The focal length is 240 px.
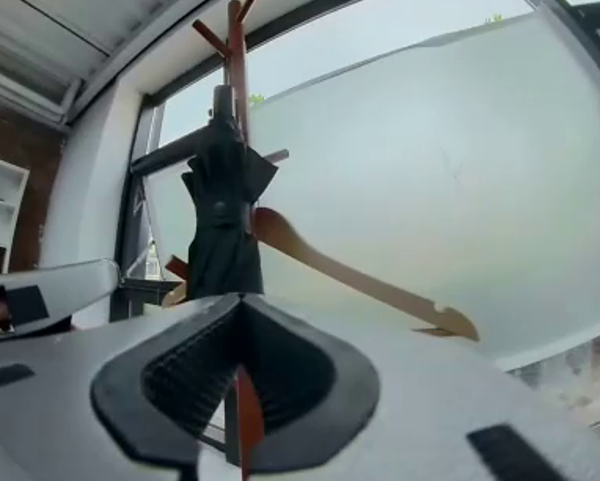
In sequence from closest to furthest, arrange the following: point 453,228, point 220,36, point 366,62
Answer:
point 453,228, point 366,62, point 220,36

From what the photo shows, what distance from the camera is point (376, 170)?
33.83 inches

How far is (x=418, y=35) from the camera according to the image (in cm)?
81.5

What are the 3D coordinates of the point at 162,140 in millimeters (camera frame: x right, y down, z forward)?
(-1049, -747, 1505)

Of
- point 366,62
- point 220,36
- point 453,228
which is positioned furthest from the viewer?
point 220,36

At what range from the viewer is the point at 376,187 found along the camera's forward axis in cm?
85.6

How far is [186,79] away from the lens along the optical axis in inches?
53.58

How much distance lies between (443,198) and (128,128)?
1.97 m

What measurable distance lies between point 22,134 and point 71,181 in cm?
105.4

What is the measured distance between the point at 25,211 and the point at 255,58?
2.46m

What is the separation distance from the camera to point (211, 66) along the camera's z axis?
50.00 inches

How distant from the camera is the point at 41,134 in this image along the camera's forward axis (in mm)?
1342

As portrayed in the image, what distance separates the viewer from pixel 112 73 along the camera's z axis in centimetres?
122.8

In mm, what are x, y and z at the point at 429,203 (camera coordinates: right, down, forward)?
(439, -106, 785)

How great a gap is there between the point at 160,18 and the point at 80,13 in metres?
0.76

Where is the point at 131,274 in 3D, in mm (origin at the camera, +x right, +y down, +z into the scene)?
(-1022, 262, 1261)

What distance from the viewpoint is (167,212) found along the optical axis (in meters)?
1.33

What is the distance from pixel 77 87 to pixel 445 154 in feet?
9.64

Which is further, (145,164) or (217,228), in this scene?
(145,164)

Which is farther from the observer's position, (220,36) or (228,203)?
(220,36)

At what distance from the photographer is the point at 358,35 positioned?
923 mm

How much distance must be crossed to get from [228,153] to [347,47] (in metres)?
1.18

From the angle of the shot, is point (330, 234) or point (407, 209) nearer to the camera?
point (407, 209)
